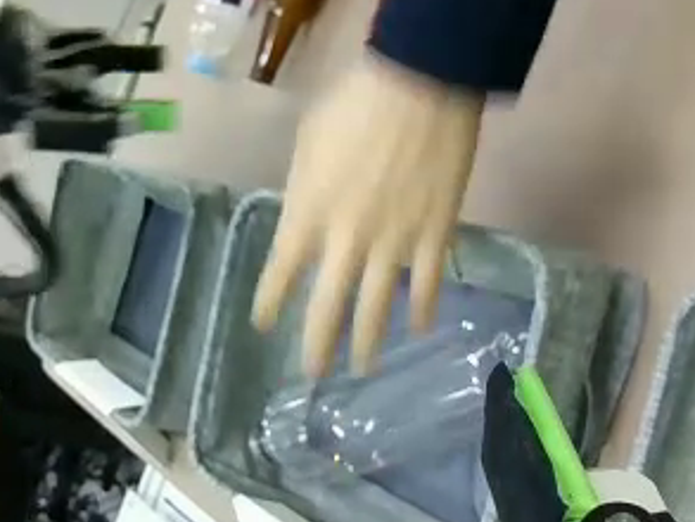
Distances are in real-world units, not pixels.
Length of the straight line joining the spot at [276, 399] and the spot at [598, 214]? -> Approx. 27.7 cm.
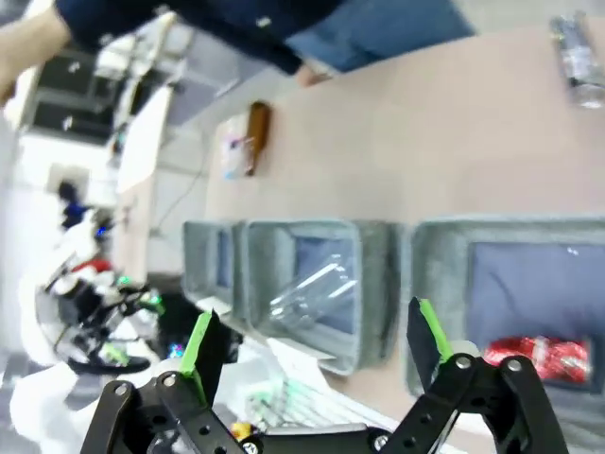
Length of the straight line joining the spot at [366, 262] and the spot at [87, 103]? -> Approx. 474.6 cm.
